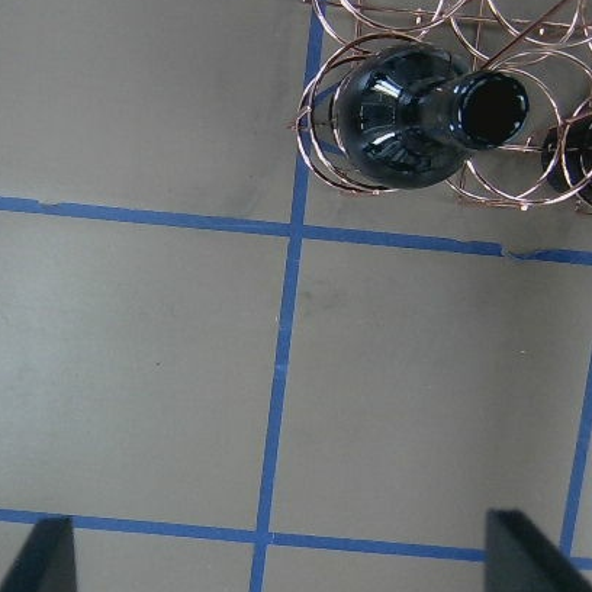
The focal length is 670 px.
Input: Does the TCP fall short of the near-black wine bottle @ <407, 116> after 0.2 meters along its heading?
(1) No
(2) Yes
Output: 1
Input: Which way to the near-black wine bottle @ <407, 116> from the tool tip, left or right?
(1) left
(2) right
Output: 2
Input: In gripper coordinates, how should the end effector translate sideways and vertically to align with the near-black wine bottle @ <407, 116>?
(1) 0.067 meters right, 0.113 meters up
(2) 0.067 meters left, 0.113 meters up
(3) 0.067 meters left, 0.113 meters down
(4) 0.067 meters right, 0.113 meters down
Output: 1
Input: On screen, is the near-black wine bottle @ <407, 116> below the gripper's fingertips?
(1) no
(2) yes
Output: 1
